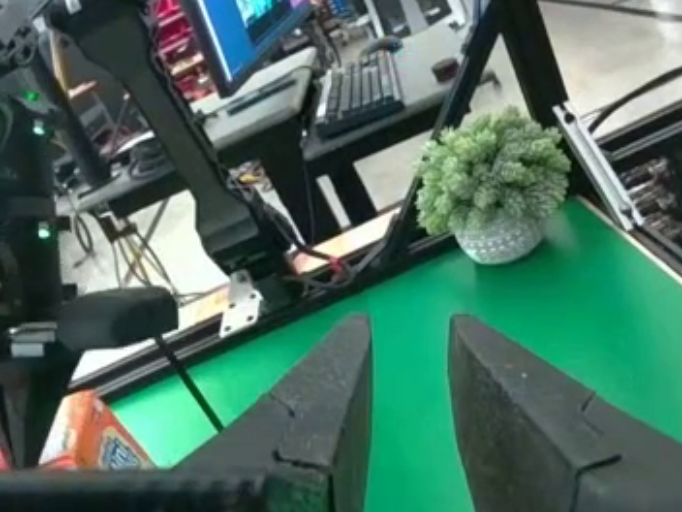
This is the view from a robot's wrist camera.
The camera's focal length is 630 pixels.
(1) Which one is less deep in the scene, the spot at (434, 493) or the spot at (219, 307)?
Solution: the spot at (434, 493)
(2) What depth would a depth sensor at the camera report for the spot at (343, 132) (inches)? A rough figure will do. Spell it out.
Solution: forty-three inches
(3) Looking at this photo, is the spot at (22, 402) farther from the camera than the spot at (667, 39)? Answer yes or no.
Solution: no
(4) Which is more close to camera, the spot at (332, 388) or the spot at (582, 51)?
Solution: the spot at (332, 388)
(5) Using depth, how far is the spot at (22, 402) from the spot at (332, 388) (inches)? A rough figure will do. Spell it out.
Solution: thirteen inches
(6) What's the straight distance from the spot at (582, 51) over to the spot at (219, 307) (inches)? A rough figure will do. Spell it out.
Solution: one hundred forty-four inches
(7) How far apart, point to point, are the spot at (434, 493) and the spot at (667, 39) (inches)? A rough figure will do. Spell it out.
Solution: one hundred forty-six inches
